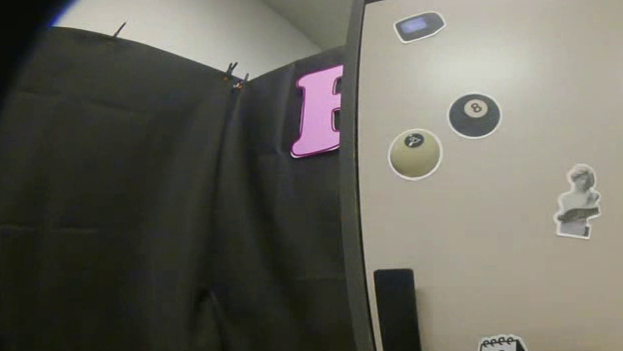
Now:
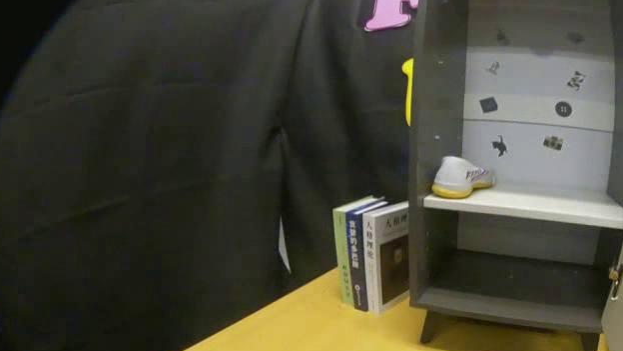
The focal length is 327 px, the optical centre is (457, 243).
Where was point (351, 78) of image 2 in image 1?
[282, 232]
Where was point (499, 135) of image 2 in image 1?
hidden
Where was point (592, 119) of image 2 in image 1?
hidden
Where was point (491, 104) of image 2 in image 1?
hidden
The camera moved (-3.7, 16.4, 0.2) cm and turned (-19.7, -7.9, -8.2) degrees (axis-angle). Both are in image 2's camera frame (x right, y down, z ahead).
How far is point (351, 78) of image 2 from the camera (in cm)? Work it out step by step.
Same point in image 1: (282, 232)
Lens distortion: too large to triangulate
Depth by eye ≈ 78.2 cm
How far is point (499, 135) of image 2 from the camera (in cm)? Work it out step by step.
Same point in image 1: hidden, so can't triangulate
Depth by eye ≈ 71.3 cm
